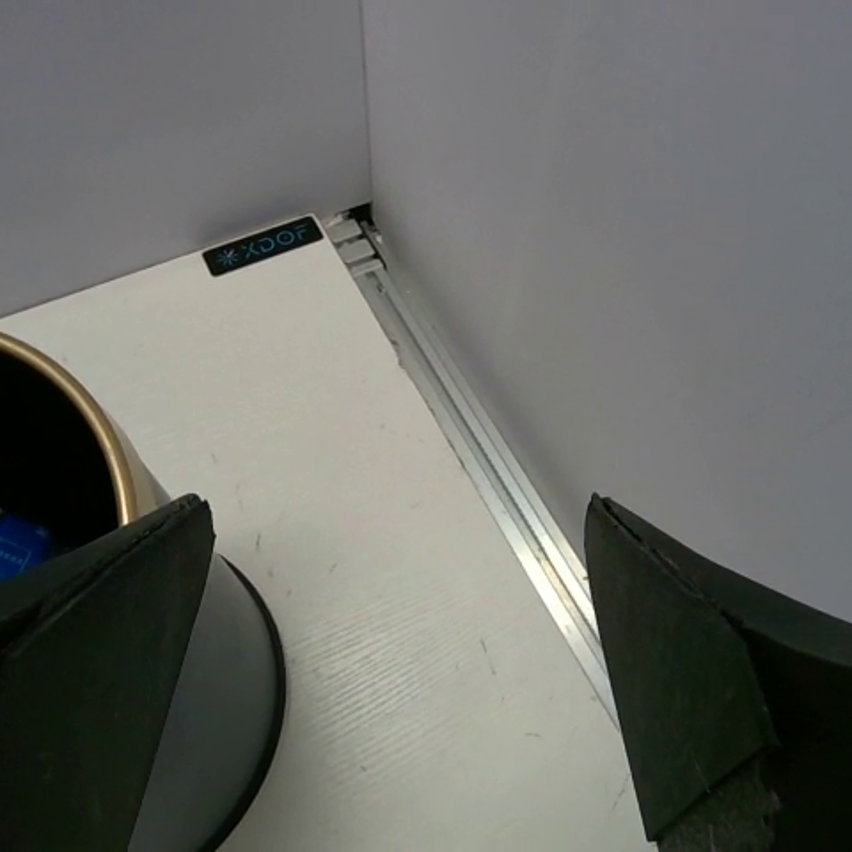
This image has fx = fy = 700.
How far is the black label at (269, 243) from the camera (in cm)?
65.2
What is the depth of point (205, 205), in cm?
60.6
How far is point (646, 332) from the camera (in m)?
0.361
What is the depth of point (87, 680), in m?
0.095
